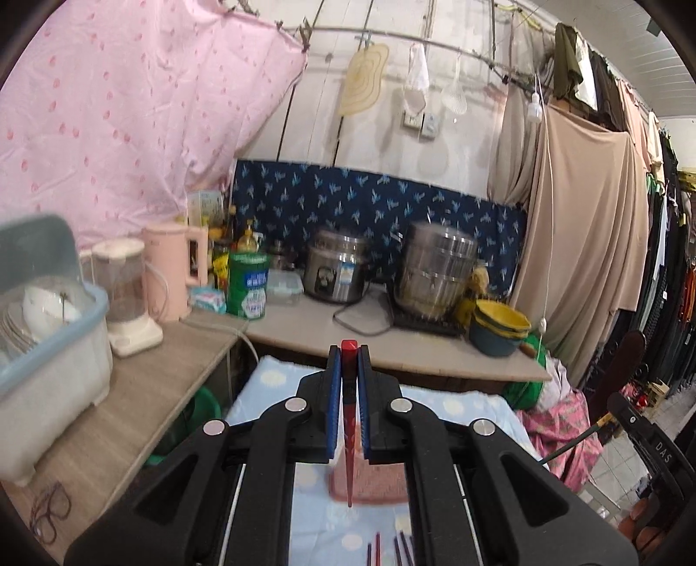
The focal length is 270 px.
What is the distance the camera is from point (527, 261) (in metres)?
1.047

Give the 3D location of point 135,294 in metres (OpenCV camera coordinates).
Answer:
(-0.469, 0.028, 0.451)

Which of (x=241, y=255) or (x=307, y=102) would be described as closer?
(x=241, y=255)

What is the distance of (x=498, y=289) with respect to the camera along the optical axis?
1.105 meters

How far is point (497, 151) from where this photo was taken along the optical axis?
3.724 ft

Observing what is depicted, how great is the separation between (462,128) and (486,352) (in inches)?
42.33

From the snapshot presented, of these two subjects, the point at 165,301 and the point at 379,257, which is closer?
the point at 165,301

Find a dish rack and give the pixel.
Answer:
(48, 340)

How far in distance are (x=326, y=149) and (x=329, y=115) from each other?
0.185 m

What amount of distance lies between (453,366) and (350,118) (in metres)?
1.163

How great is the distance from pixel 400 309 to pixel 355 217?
18.54 inches

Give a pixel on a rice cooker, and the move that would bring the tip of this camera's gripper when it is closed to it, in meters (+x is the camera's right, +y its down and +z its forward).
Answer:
[337, 272], offset (-0.038, -0.069, 0.813)

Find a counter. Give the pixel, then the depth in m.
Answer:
[305,327], 0.800 m

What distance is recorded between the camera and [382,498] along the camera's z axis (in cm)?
30.9

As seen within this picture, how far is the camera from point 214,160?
922 mm

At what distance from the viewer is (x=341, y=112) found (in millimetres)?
974

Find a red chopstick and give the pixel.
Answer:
(349, 436)

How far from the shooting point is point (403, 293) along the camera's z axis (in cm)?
93.5

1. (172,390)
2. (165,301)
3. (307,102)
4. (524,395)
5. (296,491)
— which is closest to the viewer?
(296,491)

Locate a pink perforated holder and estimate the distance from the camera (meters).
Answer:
(383, 483), 0.291 meters

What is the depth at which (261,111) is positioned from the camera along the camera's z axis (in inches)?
39.68

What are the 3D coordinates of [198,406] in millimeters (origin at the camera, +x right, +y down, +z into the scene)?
(-441, 365, 633)
